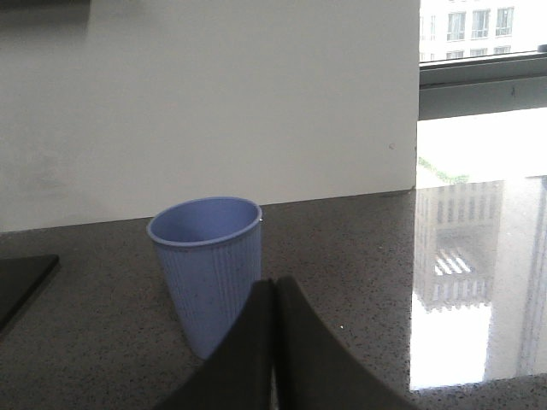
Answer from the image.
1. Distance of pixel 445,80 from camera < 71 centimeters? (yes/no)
No.
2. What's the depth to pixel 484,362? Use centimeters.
29.5 centimeters.
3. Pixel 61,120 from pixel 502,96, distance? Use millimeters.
845 millimeters.
